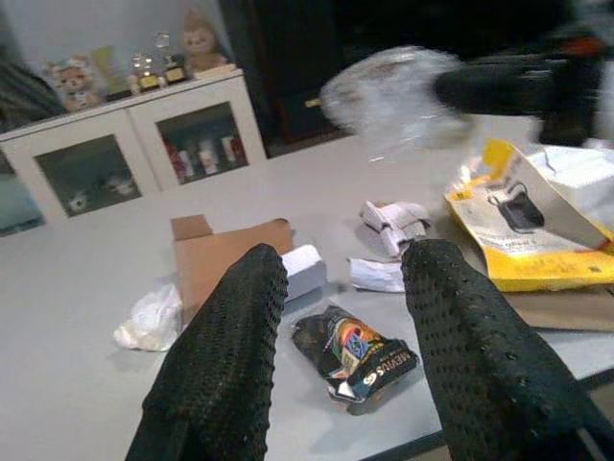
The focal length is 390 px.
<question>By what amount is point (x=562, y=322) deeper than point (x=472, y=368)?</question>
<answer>~8.9 inches</answer>
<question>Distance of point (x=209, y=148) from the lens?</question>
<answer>~50.8 inches</answer>
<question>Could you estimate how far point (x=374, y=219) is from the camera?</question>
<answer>~18.2 inches</answer>
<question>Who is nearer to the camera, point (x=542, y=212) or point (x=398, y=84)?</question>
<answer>point (x=398, y=84)</answer>
